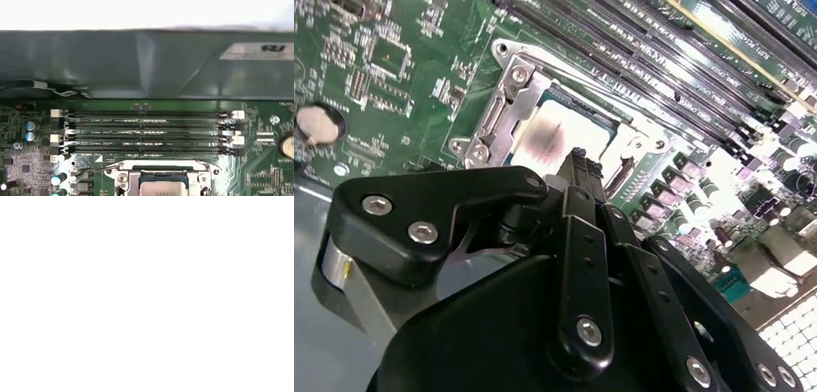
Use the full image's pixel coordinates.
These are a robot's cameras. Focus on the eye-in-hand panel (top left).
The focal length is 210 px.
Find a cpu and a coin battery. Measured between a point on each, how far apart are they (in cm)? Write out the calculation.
Cpu: at (164, 191), depth ≈ 17.6 cm
Coin battery: at (292, 145), depth ≈ 17.8 cm
Offset in the image plane ≈ 11.6 cm
Depth offset = 17.8 − 17.6 = 0.2 cm
Distance = √(offset in the image plane² + depth offset²) = √(11.6² + 0.2²) = 11.6 cm
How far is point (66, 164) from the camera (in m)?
0.18
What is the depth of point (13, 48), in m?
0.08
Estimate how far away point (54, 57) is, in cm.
9.3
